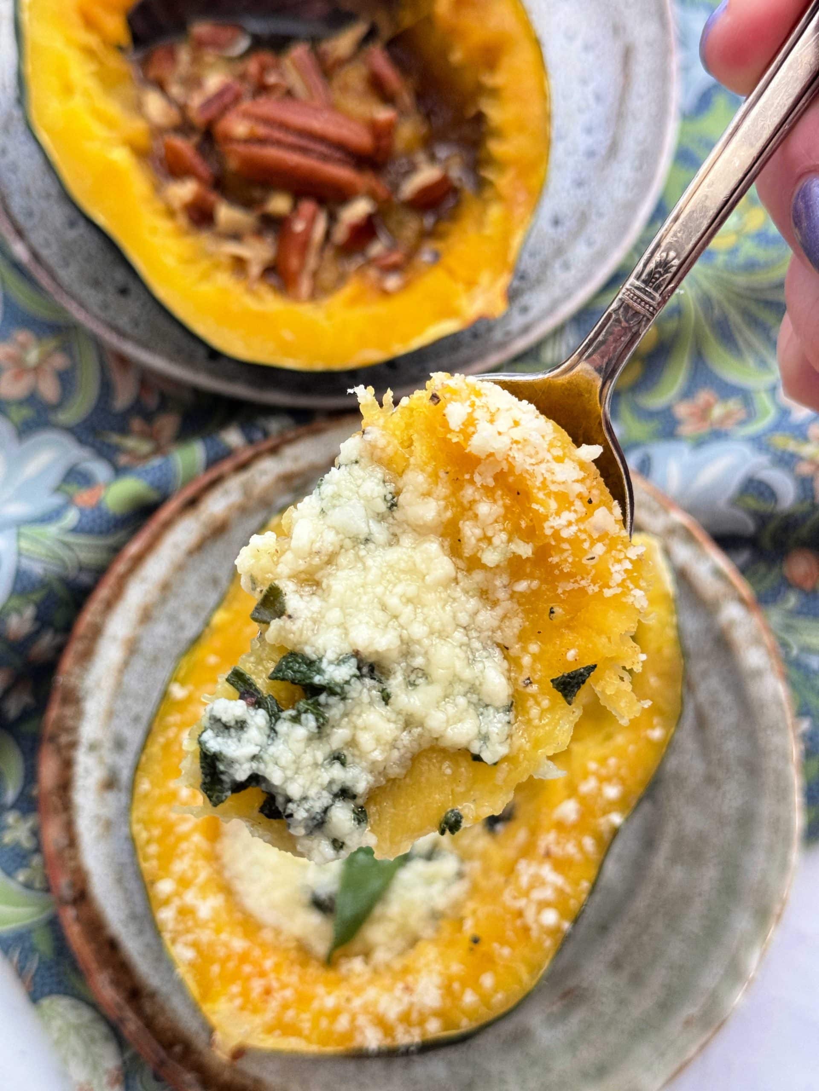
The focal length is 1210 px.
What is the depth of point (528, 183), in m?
0.246
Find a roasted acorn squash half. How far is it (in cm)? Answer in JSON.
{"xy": [464, 937], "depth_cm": 22.7}
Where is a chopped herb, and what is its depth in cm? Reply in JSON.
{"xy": [359, 893], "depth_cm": 23.0}
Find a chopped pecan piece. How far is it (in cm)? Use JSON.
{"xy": [295, 171], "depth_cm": 25.3}
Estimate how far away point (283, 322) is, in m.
0.242
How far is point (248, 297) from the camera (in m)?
0.244
